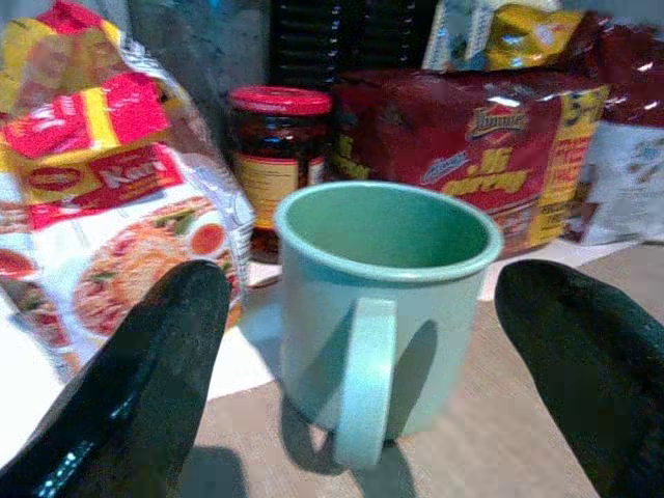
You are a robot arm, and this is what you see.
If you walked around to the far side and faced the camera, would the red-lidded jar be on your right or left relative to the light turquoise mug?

Right.

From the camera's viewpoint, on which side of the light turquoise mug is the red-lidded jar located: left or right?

Left.

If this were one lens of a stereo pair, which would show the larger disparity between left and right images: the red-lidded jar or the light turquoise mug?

The light turquoise mug.

